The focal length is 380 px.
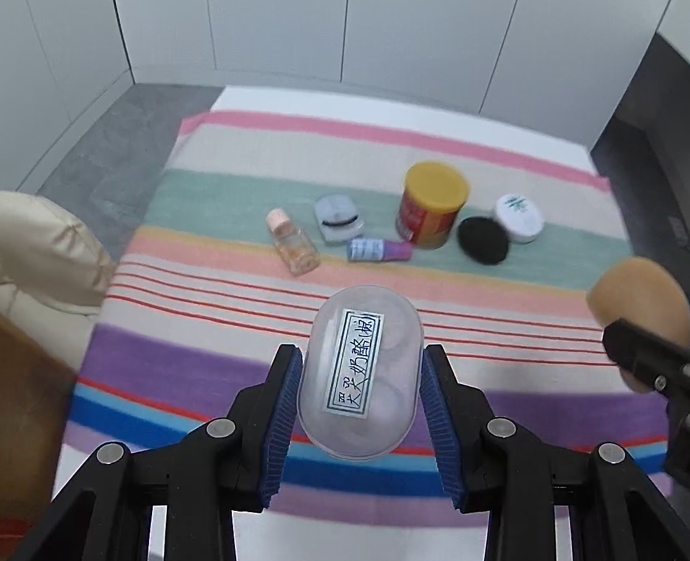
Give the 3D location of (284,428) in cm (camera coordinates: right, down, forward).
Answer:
(-1.6, 3.9, 9.4)

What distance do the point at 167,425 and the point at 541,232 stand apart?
40.4cm

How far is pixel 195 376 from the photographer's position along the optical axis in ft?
0.903

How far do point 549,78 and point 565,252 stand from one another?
0.893m

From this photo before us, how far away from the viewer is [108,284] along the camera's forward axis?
329 millimetres

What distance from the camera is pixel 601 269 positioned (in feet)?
1.159

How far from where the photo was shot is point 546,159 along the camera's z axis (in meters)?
0.440

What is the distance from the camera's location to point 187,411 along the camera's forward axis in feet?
0.855

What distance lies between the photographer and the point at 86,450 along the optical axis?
0.231 m

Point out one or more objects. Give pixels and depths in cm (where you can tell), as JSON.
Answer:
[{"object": "purple-capped tube", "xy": [380, 249], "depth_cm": 32.8}, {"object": "small clear bottle", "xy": [292, 245]}, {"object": "yellow lid", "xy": [431, 208], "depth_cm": 30.1}, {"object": "tan makeup sponge", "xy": [642, 307], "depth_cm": 12.9}, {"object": "lash case", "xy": [339, 217], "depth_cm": 34.3}, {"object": "striped cloth", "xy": [249, 189], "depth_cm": 37.4}]

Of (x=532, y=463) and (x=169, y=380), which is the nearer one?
(x=532, y=463)

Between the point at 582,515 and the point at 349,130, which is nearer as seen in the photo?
the point at 582,515

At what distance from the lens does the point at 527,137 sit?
460mm

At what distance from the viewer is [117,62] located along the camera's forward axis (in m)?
1.114

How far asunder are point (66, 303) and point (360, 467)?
34.2 centimetres

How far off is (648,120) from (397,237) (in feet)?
6.267

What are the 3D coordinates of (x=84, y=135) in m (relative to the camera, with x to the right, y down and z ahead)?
(-0.978, -0.520, 1.093)
